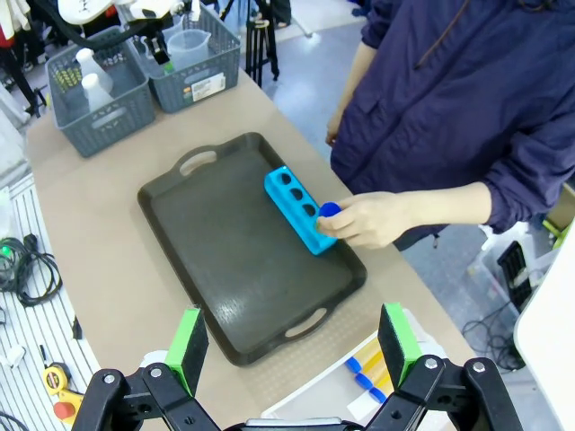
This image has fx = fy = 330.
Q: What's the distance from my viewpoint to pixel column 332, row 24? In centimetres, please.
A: Approximately 243.7 cm.
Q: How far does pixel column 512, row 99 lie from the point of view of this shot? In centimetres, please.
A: Looks like 39.3 cm.
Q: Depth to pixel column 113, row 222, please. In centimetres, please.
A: The depth is 59.2 cm.
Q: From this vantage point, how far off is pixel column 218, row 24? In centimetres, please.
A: 69.8 cm from the camera.
